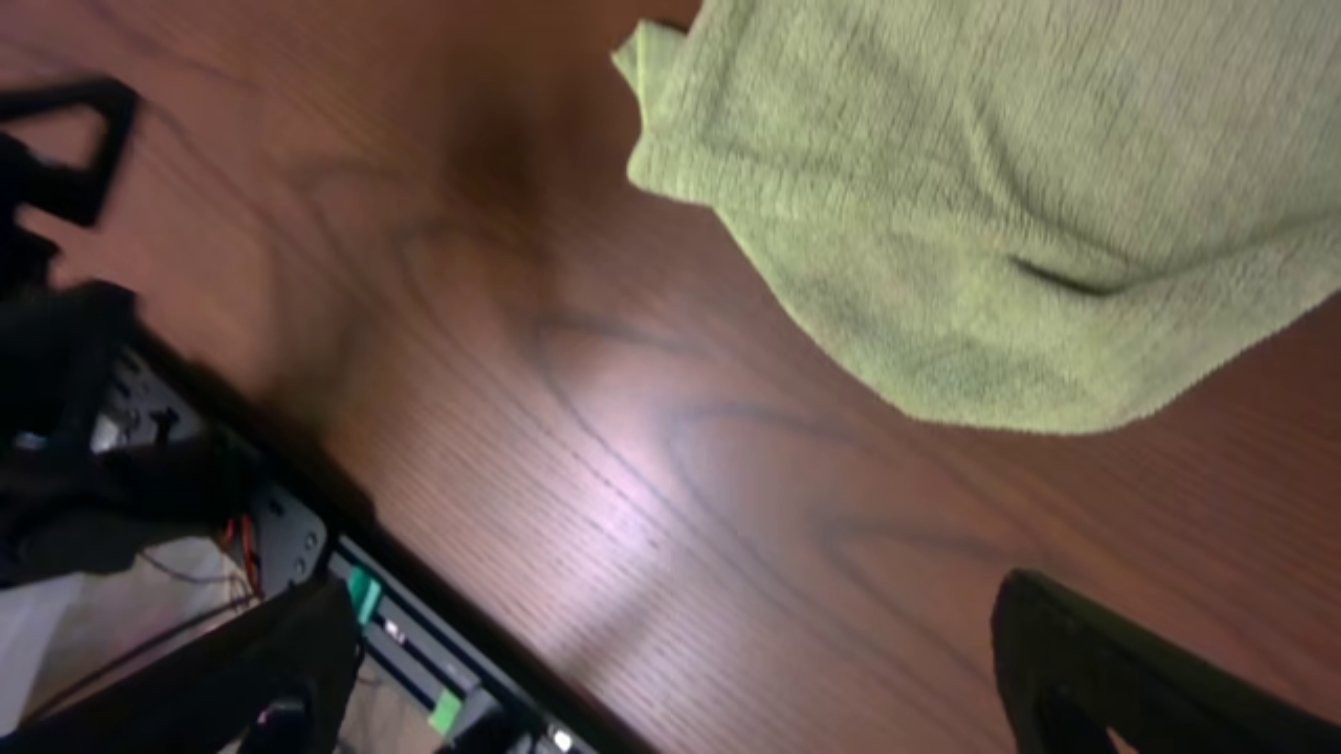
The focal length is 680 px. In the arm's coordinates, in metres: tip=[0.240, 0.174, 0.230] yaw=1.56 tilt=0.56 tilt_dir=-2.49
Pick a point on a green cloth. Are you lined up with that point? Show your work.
Green cloth: pixel (1017, 181)
Where the gripper would land: (851, 449)
Offset right in the picture ≈ 0.069 m
Offset up in the picture ≈ 0.119 m
Picture right, in the arm's axes = (cos(yaw), sin(yaw)) = (cos(1.56), sin(1.56)) = (0.011, 1.000)
Picture up, in the arm's axes = (-sin(yaw), cos(yaw)) = (-1.000, 0.011)
Move = offset right × picture right + offset up × picture up = 0.069 × (0.011, 1.000) + 0.119 × (-1.000, 0.011) = (-0.118, 0.070) m
Goal = tip + move = (0.240, 0.174) + (-0.118, 0.070) = (0.122, 0.244) m
Length of the move = √((-0.118)² + 0.070²) = 0.137 m
Lined up (within 0.02 m)? 0.137 ≥ 0.02, so no
